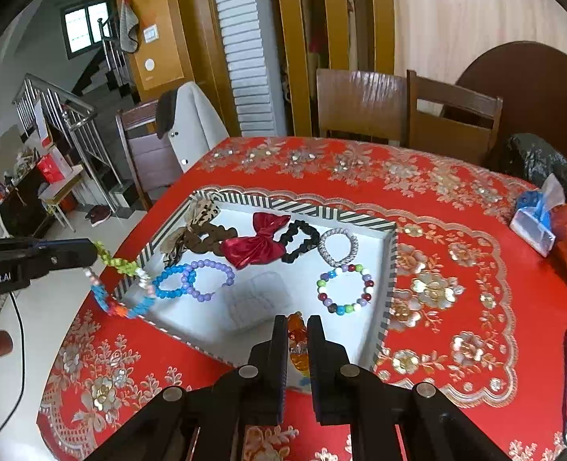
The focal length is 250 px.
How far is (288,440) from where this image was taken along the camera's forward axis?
165 millimetres

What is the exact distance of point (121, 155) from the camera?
6.354ft

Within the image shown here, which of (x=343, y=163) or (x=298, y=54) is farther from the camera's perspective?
(x=298, y=54)

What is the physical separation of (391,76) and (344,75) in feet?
0.582

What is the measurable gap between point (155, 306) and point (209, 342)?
0.102m

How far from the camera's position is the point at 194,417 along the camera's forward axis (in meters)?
0.055

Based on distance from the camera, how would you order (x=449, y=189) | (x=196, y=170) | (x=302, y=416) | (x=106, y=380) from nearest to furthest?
(x=302, y=416), (x=106, y=380), (x=449, y=189), (x=196, y=170)

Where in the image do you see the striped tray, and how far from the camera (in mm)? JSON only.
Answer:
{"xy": [387, 280], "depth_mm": 258}

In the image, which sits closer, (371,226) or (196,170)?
(371,226)

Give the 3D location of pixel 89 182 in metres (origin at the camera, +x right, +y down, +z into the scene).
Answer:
(-1.924, -0.549, 1.859)

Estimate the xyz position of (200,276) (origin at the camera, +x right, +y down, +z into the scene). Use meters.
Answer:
(-0.113, 0.059, 0.315)

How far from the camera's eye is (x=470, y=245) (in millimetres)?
301

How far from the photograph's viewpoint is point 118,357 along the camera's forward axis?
23.6 cm

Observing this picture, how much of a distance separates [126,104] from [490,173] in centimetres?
355.0

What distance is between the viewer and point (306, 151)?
53.6cm

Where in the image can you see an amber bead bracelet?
(298,346)

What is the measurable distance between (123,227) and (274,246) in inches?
76.80

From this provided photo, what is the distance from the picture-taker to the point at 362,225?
31.9 cm

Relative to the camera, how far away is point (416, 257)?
0.979 ft
